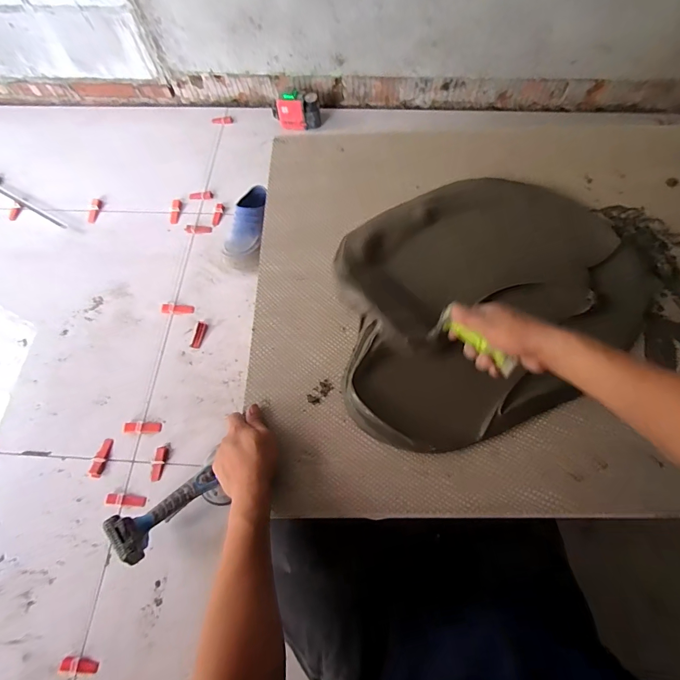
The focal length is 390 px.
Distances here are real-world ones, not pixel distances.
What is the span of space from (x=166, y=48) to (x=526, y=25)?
3.612 ft

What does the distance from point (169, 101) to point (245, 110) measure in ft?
0.946

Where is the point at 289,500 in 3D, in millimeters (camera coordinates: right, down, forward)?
(-70, 226, 540)

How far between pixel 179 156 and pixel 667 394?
173.4 cm

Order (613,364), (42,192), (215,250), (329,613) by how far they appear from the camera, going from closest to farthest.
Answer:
(613,364) < (329,613) < (215,250) < (42,192)

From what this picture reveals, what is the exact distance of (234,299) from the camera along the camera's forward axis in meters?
1.098

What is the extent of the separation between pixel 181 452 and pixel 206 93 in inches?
49.03

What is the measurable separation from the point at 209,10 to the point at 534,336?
4.410 ft

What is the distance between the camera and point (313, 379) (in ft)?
2.018

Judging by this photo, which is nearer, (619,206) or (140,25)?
(619,206)

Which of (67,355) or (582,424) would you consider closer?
(582,424)

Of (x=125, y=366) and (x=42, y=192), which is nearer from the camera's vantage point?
(x=125, y=366)

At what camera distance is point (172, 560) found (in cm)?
85.6

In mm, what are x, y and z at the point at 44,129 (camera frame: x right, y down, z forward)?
(-1202, -854, 1612)

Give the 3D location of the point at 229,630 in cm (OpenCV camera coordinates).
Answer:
(-10.7, 28.3, 37.4)

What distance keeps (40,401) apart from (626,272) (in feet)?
4.367

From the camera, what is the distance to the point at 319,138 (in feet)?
2.733

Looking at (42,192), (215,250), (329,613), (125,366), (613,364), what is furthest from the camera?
(42,192)

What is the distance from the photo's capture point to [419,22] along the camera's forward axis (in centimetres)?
113.2

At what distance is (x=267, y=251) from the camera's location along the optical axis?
715 millimetres

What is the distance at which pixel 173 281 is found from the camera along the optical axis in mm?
1139

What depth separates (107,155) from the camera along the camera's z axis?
1656 mm

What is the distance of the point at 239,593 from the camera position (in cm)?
40.0
